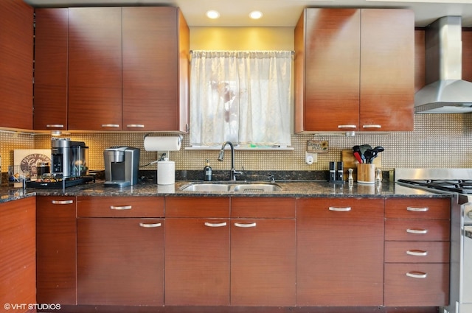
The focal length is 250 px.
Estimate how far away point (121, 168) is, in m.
2.00
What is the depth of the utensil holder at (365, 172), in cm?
217.0
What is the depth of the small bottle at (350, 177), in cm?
216.8
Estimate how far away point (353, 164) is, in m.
2.32
